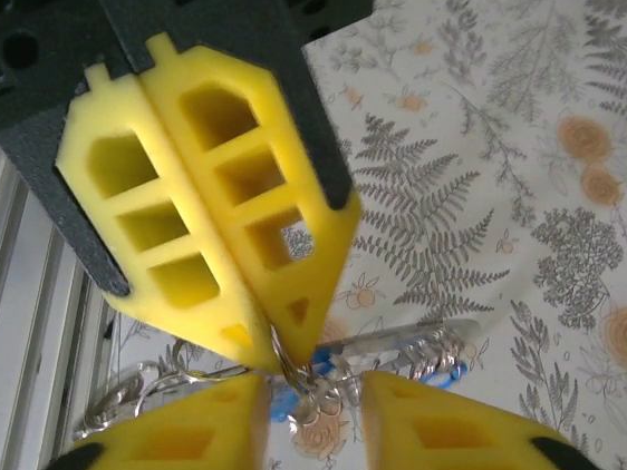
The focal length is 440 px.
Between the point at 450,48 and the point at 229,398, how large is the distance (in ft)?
1.143

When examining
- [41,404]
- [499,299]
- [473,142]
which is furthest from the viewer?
[473,142]

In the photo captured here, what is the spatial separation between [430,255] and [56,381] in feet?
0.747

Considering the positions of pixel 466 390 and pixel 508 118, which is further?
pixel 508 118

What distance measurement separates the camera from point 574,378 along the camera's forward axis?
0.824 ft

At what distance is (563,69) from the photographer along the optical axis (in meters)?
0.348

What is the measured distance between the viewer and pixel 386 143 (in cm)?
30.8

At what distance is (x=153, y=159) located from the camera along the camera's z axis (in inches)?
2.79

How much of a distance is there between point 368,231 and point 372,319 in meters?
0.057

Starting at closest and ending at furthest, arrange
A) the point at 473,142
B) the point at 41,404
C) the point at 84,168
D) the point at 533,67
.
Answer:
the point at 84,168 < the point at 41,404 < the point at 473,142 < the point at 533,67

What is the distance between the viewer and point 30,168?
0.237ft

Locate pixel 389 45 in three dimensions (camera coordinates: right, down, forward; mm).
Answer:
(61, -153, 346)

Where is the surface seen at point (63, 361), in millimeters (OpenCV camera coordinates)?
(-139, 70, 240)

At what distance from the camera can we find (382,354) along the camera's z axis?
245 millimetres

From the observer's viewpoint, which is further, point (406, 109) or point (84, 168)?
point (406, 109)

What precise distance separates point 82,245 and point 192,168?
0.99 inches

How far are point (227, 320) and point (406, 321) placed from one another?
0.194 meters

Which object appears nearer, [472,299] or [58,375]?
[58,375]

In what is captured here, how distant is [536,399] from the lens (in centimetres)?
24.5

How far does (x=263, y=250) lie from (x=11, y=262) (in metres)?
0.248

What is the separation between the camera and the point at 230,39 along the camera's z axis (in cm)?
6.6

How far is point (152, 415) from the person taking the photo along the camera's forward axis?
72 millimetres

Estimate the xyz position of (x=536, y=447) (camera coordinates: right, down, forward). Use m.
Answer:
(0.031, 0.030, 0.061)
